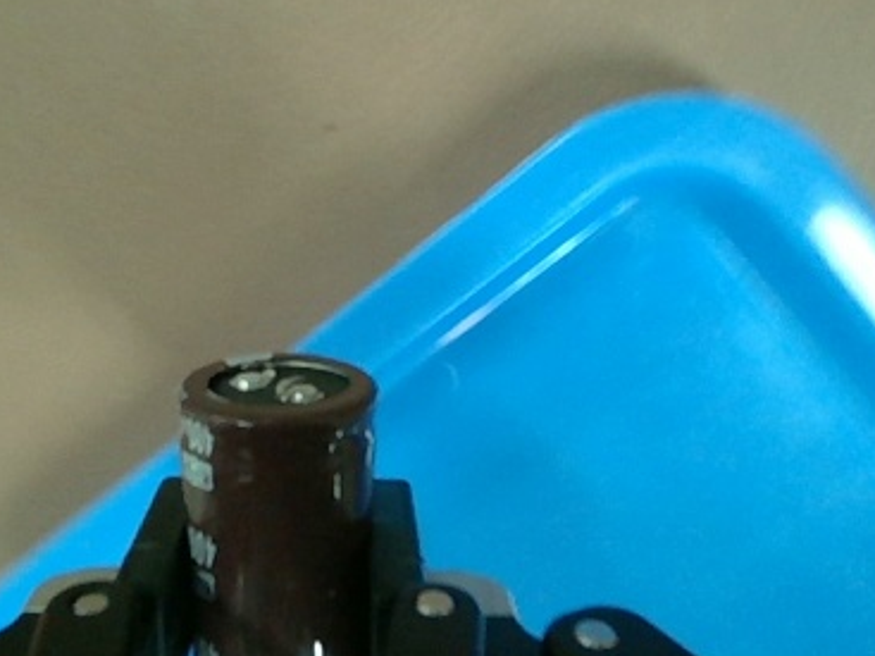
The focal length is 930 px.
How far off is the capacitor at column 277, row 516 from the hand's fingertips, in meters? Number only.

0.042

